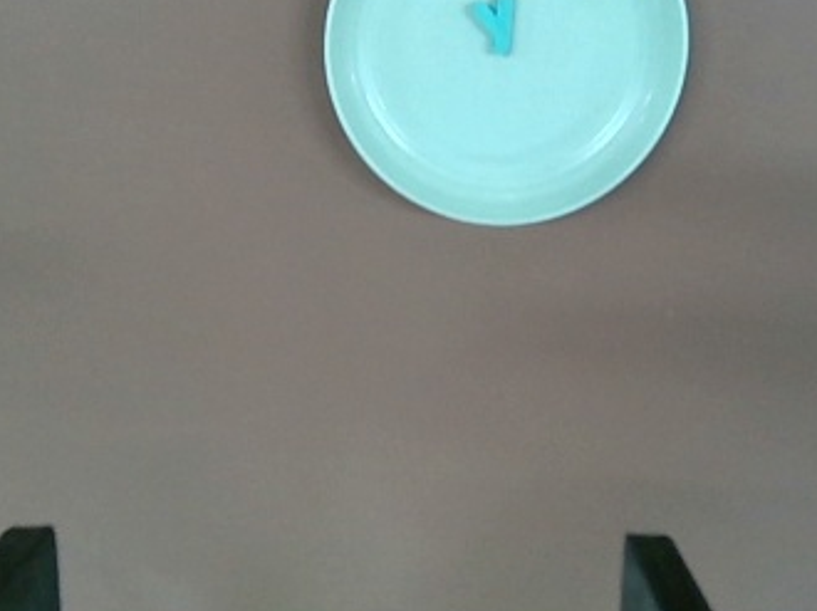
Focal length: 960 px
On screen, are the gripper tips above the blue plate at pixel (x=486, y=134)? No.
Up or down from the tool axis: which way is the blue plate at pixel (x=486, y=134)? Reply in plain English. Go up.
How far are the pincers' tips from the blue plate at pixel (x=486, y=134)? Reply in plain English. It measures 16.2 inches.
